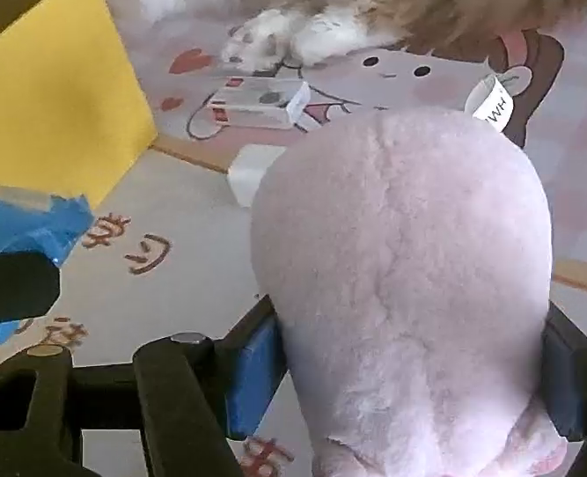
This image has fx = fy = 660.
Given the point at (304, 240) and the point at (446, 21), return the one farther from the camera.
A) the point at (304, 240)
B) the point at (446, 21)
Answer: B
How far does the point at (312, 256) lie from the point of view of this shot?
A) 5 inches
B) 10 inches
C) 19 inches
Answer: A
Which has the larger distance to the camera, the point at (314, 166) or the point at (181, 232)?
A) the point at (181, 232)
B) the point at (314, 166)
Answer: A
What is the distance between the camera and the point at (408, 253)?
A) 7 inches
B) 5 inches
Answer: B
